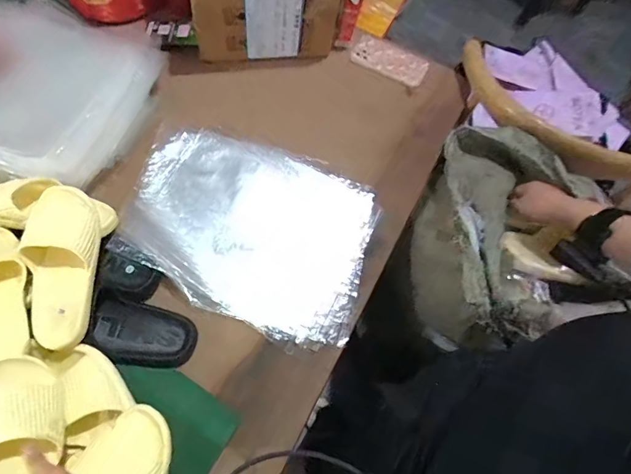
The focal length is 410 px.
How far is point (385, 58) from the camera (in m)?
0.893
